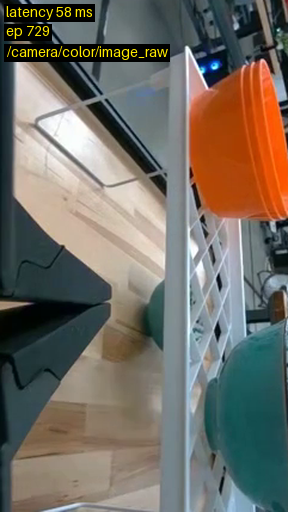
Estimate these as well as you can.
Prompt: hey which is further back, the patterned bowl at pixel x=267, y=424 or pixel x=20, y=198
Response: pixel x=20, y=198

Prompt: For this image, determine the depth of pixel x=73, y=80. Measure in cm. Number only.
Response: 42.0

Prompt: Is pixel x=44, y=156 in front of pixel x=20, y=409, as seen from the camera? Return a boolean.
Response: False

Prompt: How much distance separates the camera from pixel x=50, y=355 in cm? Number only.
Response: 7.0

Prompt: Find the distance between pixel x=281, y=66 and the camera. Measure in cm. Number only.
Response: 354.4

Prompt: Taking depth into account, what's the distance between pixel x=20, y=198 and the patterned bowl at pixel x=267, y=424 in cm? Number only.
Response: 25.2

